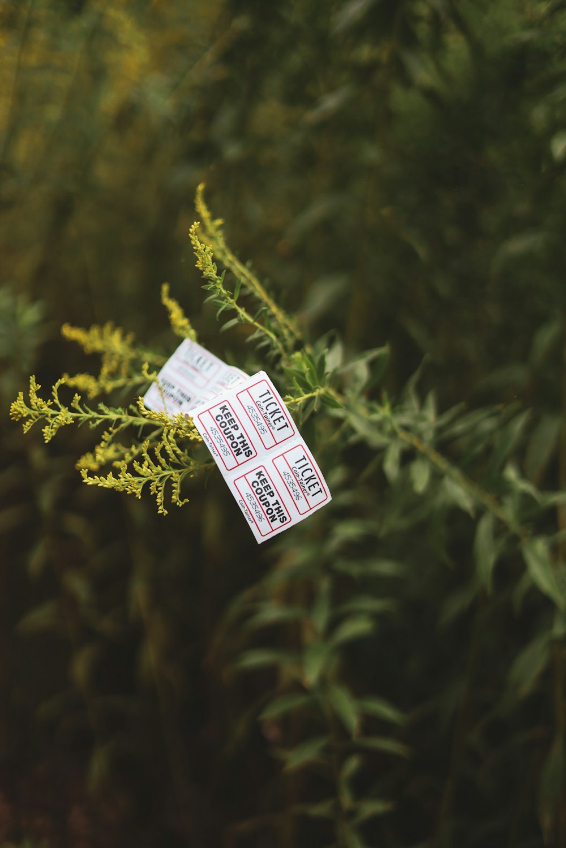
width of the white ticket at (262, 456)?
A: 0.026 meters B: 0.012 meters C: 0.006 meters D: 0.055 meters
D
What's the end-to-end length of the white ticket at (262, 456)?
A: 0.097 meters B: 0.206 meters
A
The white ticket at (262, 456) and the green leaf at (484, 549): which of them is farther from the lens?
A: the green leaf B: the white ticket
A
